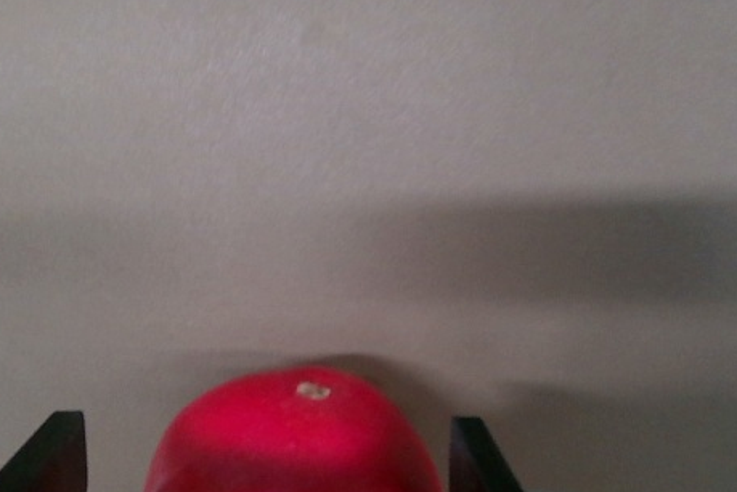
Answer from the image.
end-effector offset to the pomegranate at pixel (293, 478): right by 1 centimetre; down by 0 centimetres; back by 2 centimetres
